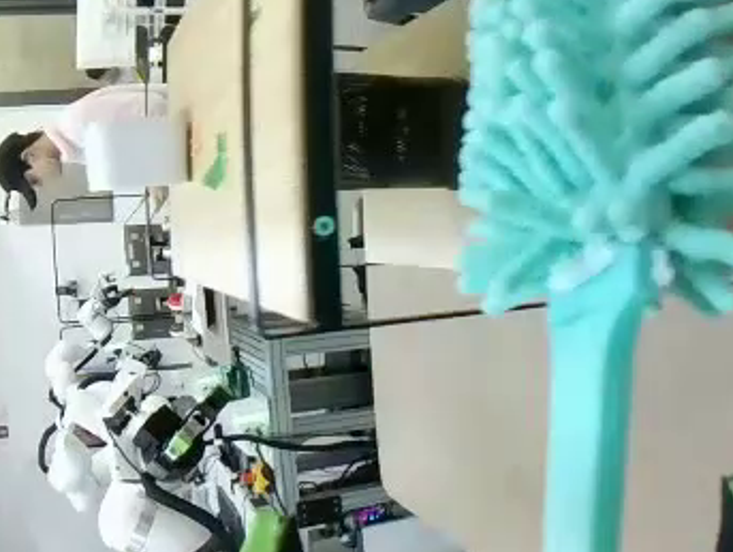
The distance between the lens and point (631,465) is 0.732 m.
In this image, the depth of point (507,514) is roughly 0.988 m.
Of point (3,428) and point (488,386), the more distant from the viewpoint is point (3,428).
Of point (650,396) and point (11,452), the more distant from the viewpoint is point (11,452).
